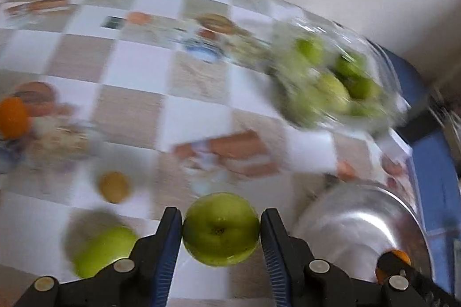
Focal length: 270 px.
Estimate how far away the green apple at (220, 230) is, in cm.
11.9
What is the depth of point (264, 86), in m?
0.307
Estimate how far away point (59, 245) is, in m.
0.173
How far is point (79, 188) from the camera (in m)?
0.198
